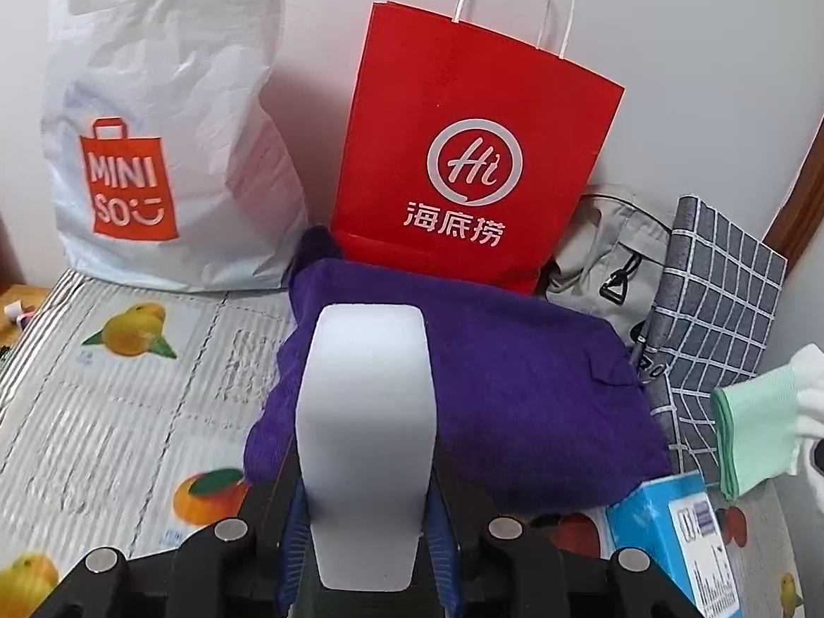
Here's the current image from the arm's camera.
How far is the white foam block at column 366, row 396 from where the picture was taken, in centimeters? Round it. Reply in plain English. The camera sees the white foam block at column 366, row 396 at a depth of 9 cm.
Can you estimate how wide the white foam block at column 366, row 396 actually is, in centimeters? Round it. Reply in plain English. Width-wise, the white foam block at column 366, row 396 comes in at 3 cm.
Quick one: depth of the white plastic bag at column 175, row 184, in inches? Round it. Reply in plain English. In this image, the depth of the white plastic bag at column 175, row 184 is roughly 11 in.
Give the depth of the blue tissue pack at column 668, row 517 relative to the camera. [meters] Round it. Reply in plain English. Measured from the camera, the blue tissue pack at column 668, row 517 is 0.25 m away.
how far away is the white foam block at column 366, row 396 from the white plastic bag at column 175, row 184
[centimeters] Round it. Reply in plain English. The real-world distance between the white plastic bag at column 175, row 184 and the white foam block at column 366, row 396 is approximately 26 cm.
